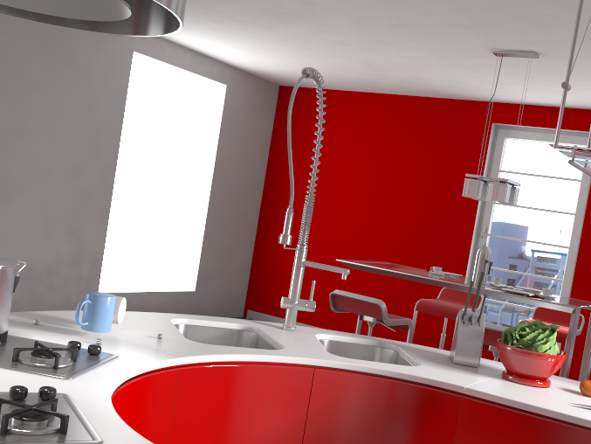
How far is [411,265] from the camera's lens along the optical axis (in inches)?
301

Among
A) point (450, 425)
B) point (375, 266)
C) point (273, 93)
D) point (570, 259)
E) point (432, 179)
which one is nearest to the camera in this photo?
point (450, 425)

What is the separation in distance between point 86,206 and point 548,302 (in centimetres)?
388

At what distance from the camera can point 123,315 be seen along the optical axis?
7.61ft

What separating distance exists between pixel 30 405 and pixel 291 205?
1458 millimetres

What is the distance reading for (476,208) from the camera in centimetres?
733

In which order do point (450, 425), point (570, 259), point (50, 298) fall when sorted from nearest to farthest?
point (450, 425) → point (50, 298) → point (570, 259)

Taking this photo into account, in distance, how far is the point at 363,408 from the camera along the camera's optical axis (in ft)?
7.68

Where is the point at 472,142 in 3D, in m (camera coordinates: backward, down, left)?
(-7.40, -0.76, -1.71)

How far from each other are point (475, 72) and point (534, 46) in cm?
115

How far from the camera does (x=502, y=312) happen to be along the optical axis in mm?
7249

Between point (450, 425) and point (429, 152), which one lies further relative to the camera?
point (429, 152)

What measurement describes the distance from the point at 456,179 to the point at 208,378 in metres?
5.67

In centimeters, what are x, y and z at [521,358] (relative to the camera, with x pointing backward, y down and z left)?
(-240, 43, -72)

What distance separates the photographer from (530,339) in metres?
2.44

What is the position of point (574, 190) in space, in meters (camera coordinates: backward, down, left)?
(-6.97, -0.29, -2.56)

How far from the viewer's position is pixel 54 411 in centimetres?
141

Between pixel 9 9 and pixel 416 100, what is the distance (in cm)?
623

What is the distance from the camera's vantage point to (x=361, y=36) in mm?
5613

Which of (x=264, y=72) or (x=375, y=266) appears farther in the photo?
(x=264, y=72)

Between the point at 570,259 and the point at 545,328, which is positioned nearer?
the point at 545,328

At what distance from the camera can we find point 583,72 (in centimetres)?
550

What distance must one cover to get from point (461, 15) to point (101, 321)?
3.27 metres
